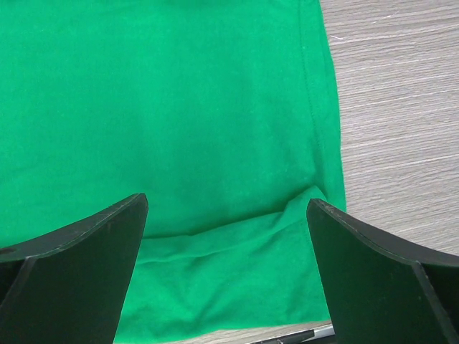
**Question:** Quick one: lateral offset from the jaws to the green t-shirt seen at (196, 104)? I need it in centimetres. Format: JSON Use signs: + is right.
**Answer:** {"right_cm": -3.0}

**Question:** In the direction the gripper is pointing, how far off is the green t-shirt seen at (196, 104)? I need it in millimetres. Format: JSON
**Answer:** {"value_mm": 137}

